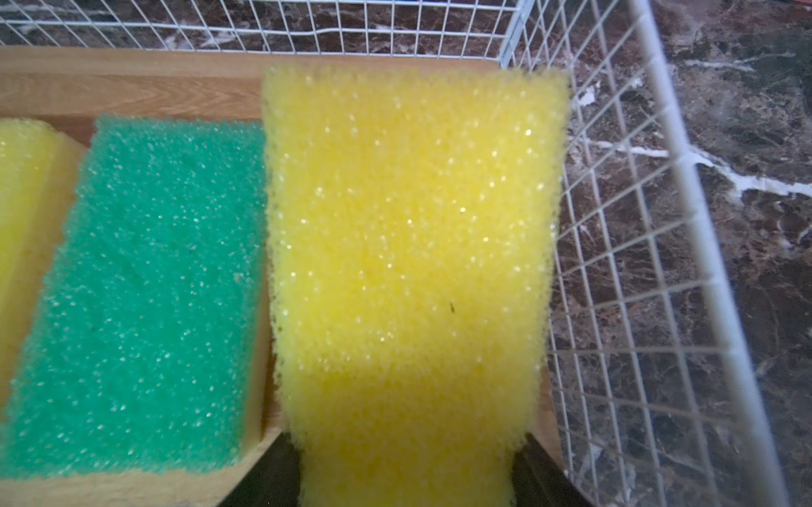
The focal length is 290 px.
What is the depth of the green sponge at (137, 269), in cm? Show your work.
Real size ~ 11.6 cm
Endpoints: (130, 469), (144, 120)
Apparent size = sqrt((144 - 130)**2 + (469 - 120)**2) = 349 px
Distance = focal length * real size / apparent size = 290 * 11.6 / 349 = 9.6 cm
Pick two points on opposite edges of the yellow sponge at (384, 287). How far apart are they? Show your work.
Real size ~ 6.4 cm
Endpoints: (272, 287), (549, 287)
Apparent size = 549 - 272 = 277 px
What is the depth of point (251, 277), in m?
0.100
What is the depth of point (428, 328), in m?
0.063
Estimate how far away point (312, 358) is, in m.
0.064
